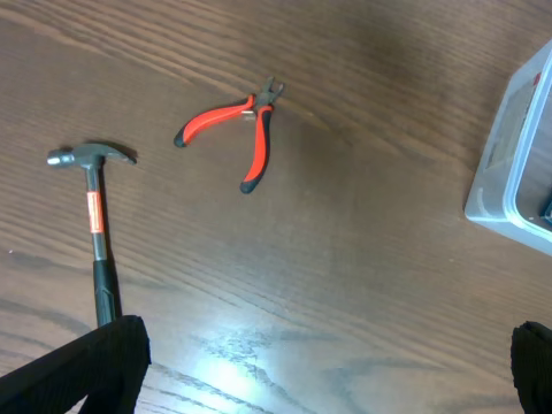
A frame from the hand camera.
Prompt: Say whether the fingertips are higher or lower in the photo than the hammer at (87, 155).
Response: In the photo, the fingertips appear lower than the hammer at (87, 155).

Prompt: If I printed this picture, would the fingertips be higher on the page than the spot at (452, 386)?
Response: Yep.

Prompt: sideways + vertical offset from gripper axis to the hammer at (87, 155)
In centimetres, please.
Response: You'd move 21.2 centimetres to the left and 2.9 centimetres down.

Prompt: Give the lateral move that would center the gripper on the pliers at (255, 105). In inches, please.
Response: Probably 2.8 inches to the left.

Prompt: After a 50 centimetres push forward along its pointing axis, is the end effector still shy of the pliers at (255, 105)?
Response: Nope

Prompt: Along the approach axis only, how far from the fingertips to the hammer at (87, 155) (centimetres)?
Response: Approx. 23.8 centimetres.

